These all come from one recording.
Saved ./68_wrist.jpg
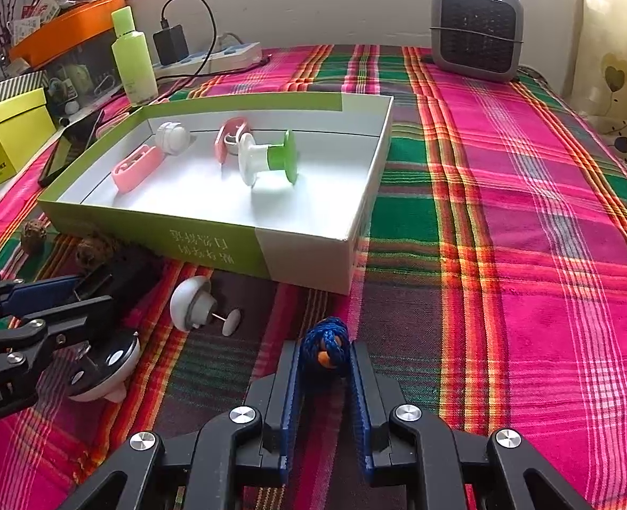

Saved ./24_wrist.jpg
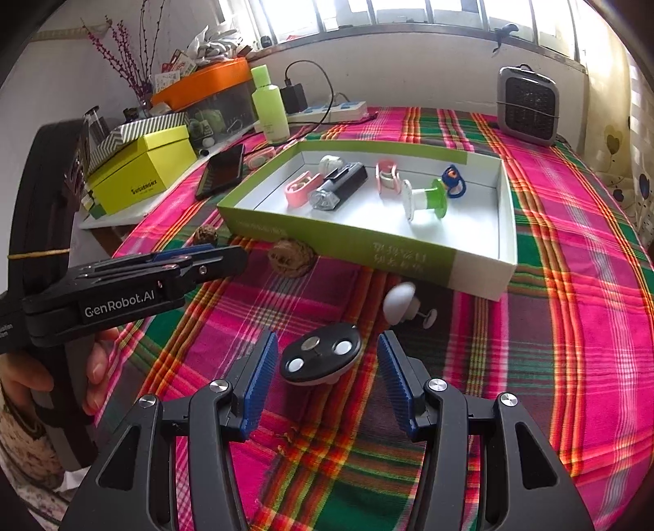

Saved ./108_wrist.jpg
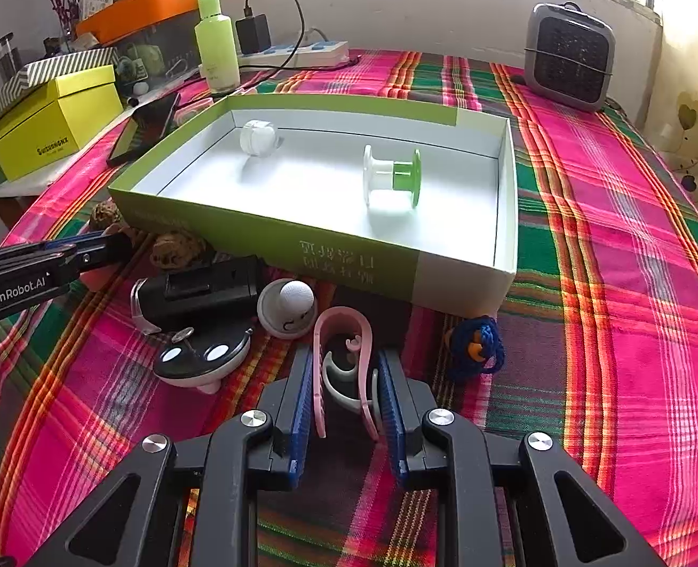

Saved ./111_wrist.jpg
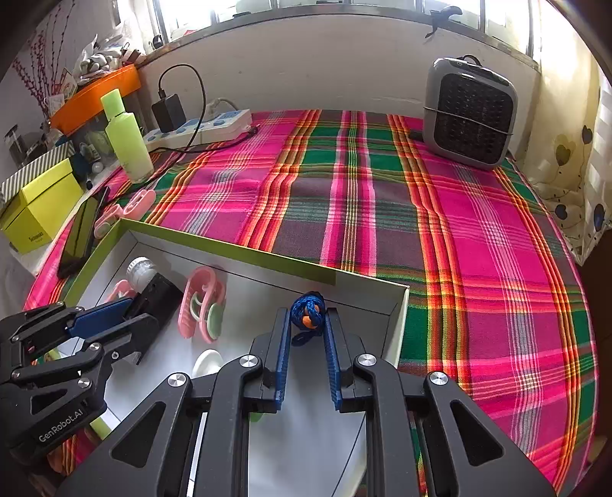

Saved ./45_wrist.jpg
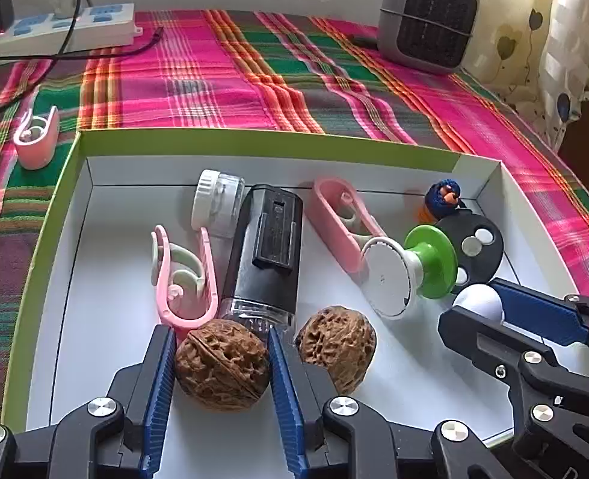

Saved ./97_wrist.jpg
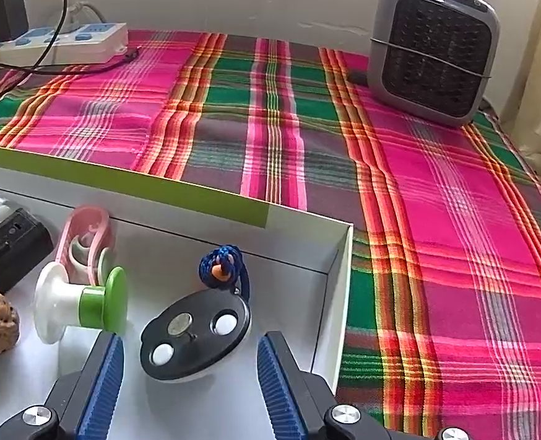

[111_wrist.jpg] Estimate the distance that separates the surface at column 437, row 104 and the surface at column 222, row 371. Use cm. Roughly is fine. approximately 30 centimeters
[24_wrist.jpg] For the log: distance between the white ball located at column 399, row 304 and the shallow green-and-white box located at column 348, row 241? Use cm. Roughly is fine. approximately 6 centimeters
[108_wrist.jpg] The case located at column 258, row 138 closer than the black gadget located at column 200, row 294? no
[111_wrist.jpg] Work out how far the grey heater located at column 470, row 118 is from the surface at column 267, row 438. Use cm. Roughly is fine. approximately 34 centimeters
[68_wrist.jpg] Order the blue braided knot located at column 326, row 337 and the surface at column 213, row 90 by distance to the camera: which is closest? the blue braided knot located at column 326, row 337
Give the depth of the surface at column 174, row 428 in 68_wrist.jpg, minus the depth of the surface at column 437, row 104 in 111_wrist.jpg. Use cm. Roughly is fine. -8 centimeters
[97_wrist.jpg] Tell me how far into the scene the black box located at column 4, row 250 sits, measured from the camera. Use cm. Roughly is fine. approximately 14 centimeters
